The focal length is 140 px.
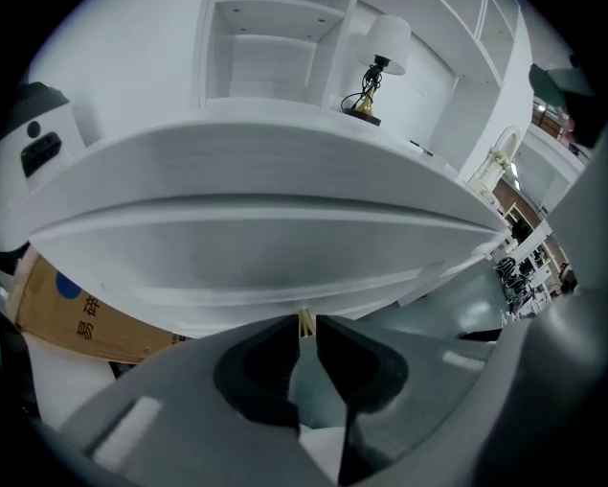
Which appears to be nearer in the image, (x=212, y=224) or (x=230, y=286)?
(x=212, y=224)

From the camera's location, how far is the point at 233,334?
6.3cm

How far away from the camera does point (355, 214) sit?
6.3 cm

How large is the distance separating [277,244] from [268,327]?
0.049m

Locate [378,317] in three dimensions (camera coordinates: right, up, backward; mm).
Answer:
(449, -448, -756)

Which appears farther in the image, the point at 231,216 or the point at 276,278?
the point at 276,278

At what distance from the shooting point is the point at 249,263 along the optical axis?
0.070 m

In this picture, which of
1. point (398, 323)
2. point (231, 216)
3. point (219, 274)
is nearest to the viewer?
point (231, 216)

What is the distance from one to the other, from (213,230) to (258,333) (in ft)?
0.183

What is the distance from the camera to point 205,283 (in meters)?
0.075

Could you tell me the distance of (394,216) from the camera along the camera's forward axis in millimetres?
70

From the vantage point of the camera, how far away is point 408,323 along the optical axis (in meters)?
0.732

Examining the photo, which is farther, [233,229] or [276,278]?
[276,278]

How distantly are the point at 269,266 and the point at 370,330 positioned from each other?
0.067m

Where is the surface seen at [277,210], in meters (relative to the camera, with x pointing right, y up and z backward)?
(-0.010, 0.013, -0.055)

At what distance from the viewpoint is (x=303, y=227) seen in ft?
0.202

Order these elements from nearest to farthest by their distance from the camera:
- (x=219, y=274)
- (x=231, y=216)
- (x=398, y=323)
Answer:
(x=231, y=216), (x=219, y=274), (x=398, y=323)

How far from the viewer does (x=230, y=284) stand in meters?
0.079

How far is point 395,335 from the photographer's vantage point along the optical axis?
2.34 inches

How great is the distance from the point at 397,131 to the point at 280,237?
0.801 m

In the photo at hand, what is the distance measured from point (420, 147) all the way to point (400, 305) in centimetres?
95.9

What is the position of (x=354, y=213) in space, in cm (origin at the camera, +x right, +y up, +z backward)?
(2.3, 1.4, -6.3)

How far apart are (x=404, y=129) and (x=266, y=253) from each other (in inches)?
32.95
